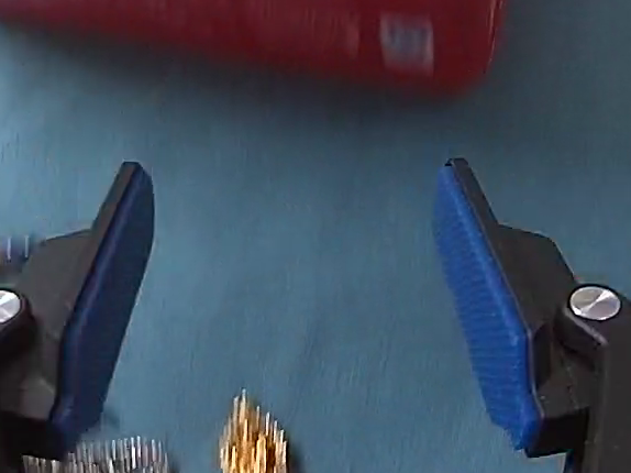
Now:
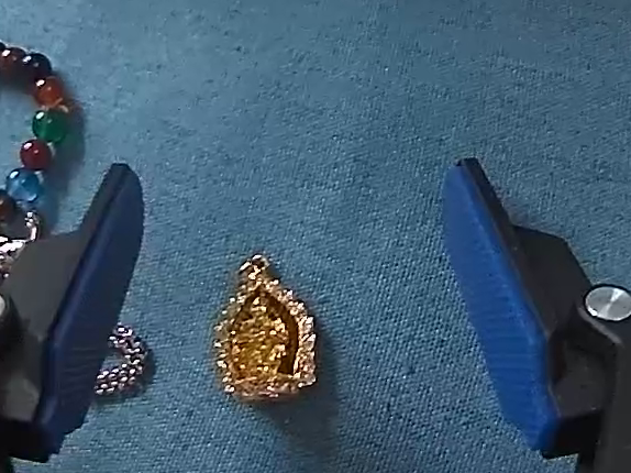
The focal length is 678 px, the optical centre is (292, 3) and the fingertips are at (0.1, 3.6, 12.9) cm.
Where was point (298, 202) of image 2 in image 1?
[270, 359]
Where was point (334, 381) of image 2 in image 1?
out of view
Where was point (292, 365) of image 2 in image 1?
[275, 469]
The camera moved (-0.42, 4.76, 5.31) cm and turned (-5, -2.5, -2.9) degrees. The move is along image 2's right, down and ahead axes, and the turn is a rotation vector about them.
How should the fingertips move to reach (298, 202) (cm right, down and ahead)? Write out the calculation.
Match in image 1: (270, 359)
Lens distortion: too large to triangulate
Estimated depth ≈ 13.1 cm
Right of the camera ≈ 0.1 cm
Down from the camera ≈ 4.0 cm
Offset = (right, down, depth) − fingertips = (0.1, 4.0, 13.1) − (0.1, 3.6, 12.9) = (0.0, 0.4, 0.2) cm
Between the fingers? yes
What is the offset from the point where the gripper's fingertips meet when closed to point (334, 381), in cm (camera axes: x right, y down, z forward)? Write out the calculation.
Match in image 1: out of view, so can't triangulate
Estimated depth ≈ 11.2 cm
Right of the camera ≈ 0.8 cm
Down from the camera ≈ 7.0 cm
Offset = (right, down, depth) − fingertips = (0.8, 7.0, 11.2) − (0.1, 3.6, 12.9) = (0.7, 3.4, -1.7) cm
Between the fingers? no
